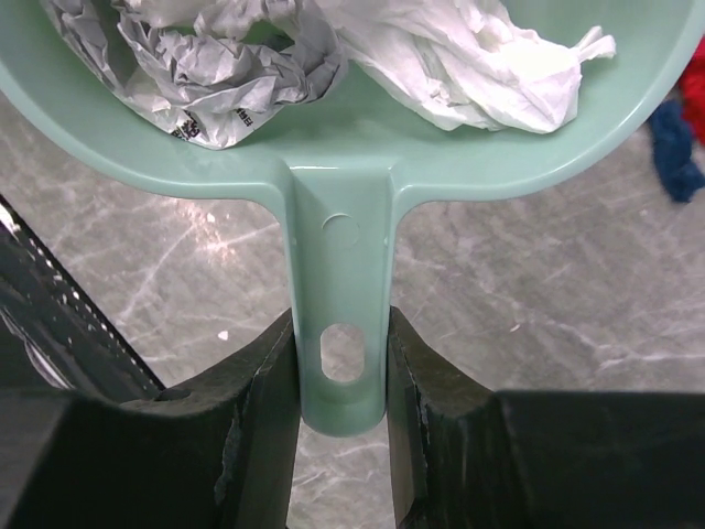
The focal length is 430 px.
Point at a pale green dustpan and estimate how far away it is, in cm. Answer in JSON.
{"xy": [342, 165], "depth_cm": 10.4}
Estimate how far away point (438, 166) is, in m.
0.11
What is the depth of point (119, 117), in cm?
10.6
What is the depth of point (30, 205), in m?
0.39
